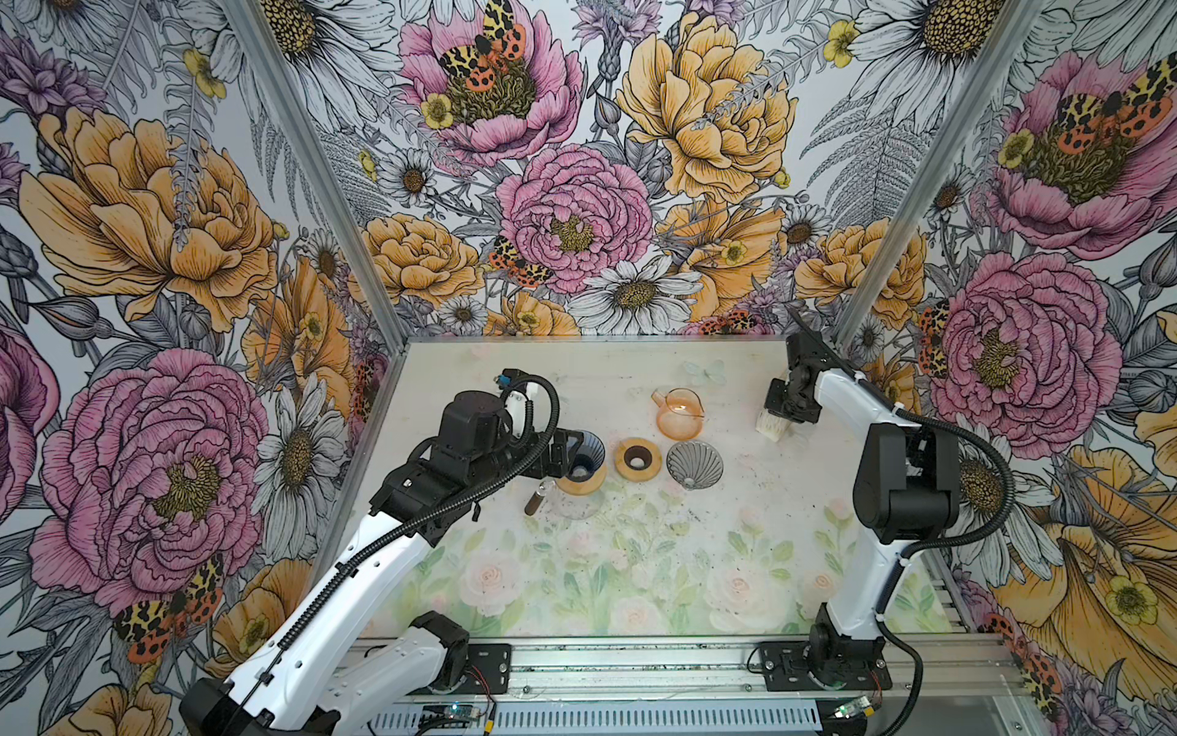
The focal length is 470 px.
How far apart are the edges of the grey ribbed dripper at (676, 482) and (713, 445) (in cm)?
10.7
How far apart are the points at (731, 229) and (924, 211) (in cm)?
38.6
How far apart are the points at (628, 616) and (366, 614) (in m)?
0.488
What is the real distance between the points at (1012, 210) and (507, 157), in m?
0.889
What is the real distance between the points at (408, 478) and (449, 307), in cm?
78.0
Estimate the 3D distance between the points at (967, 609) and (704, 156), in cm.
98.6
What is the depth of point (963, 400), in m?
0.867
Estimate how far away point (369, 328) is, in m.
1.142
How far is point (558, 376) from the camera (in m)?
1.157
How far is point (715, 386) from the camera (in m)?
1.143
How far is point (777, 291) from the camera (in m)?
1.171
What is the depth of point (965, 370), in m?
0.863
